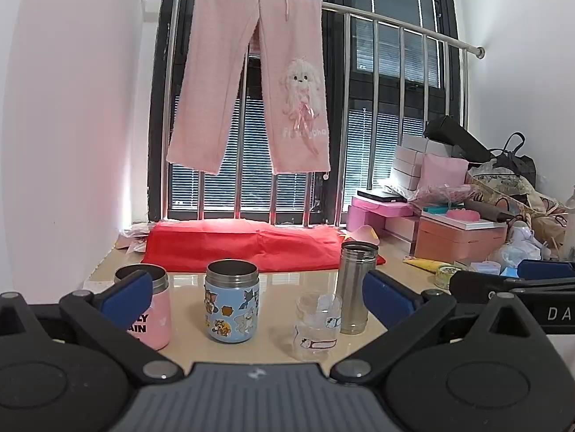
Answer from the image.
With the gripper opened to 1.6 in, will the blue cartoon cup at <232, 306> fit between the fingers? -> No.
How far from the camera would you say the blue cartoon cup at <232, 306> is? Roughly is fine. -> I'd say 0.45 m.
